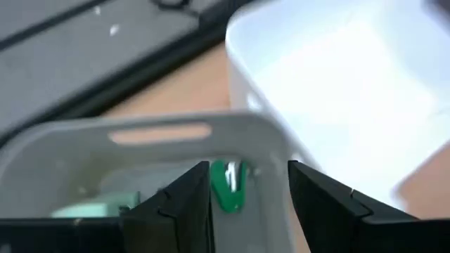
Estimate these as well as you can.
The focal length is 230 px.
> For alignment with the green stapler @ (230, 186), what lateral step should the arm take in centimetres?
left: 0.7 cm
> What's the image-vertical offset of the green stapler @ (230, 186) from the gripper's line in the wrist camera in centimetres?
down: 4.3 cm
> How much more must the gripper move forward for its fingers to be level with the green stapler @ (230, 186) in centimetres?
4.8 cm
